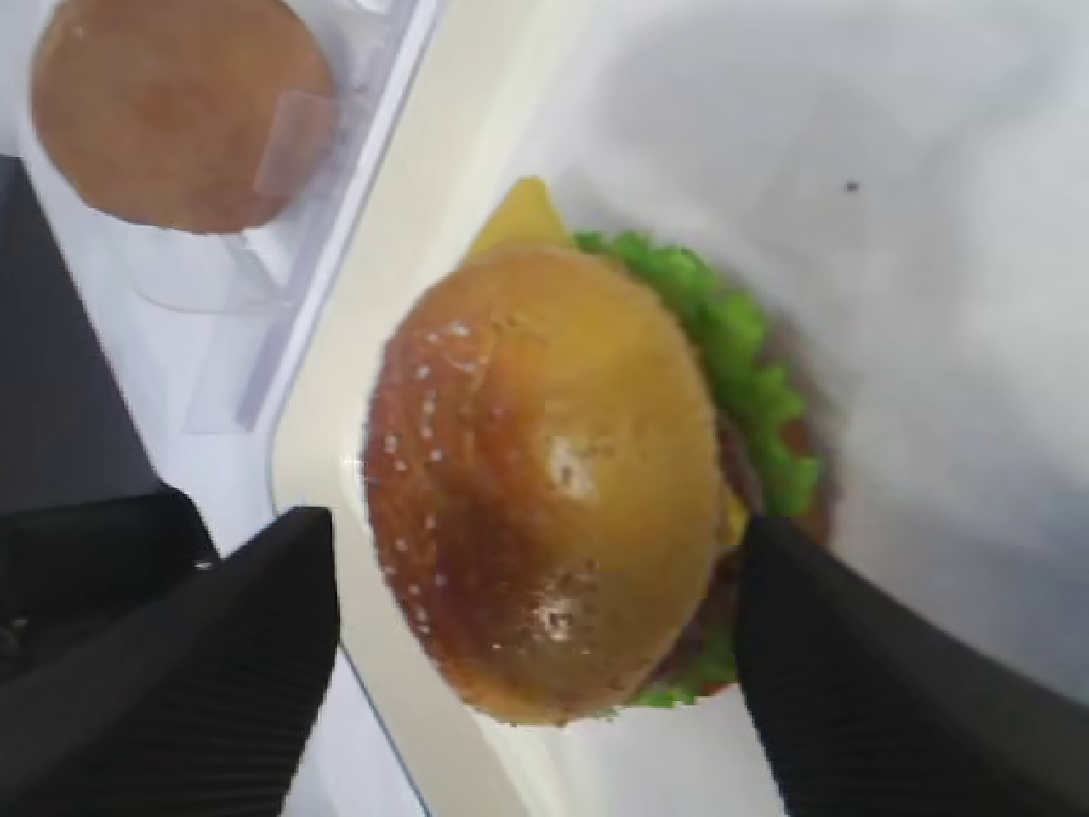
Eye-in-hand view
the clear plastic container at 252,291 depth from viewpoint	35.9 centimetres
